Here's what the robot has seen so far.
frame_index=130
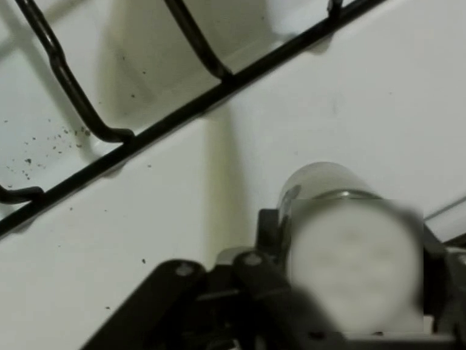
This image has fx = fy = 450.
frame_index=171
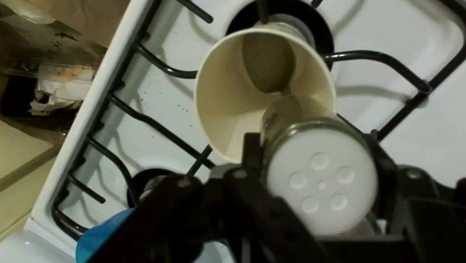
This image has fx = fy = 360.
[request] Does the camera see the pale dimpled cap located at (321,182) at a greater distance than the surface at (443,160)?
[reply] no
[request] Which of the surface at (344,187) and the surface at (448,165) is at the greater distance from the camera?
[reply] surface at (448,165)
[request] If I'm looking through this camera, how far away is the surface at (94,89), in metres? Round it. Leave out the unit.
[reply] 0.37
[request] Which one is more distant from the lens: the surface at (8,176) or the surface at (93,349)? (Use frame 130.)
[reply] surface at (8,176)
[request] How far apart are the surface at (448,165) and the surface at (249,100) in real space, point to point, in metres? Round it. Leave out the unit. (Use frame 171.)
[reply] 0.18
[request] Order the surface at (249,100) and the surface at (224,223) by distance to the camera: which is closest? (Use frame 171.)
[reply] surface at (224,223)
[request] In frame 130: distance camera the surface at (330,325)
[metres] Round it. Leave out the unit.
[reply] 0.09
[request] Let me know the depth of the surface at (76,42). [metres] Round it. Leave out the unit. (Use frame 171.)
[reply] 0.58
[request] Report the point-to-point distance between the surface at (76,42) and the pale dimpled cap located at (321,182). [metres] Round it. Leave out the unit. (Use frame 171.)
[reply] 0.55
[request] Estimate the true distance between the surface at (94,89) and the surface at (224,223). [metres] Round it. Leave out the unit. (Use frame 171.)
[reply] 0.29
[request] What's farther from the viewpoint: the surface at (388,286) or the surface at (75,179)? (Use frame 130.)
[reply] surface at (75,179)
